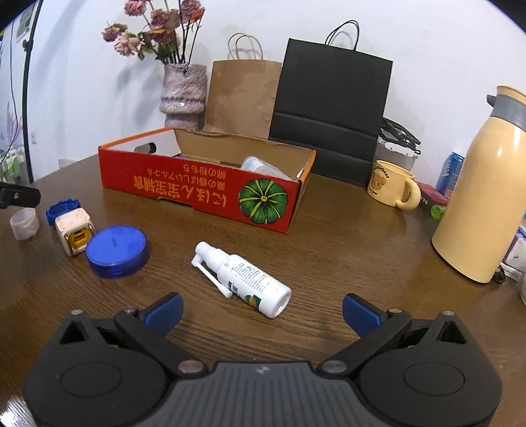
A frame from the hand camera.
Q1. Advising a photographer using on-camera flash on two matching objects: which risks being underexposed, the white spray bottle at x=243, y=279 or the yellow mug?
A1. The yellow mug.

Q2. Suppose the right arm holds the yellow mug and the left arm holds the round blue lid, each across its width. Which arm has its fingers closer together, left arm or right arm?
A2. Left arm.

Q3. Which way does the round blue lid travel if it's shoved outward, away from the photo's middle, right or left?
A3. Left.

Q4. Suppose the white charger plug and the yellow mug trade spots. Would the white charger plug then be the one farther left in the image?
A4. No.

Q5. If objects are stored in an array ordered by image column, with index 0 at the left, which gets the last index: the white charger plug or the white spray bottle at x=243, y=279?
A5. The white spray bottle.

Q6. In normalised coordinates running from -1 at the left edge to +1 at the right edge, is the yellow mug's horizontal coordinate negative or positive?
A6. Positive.

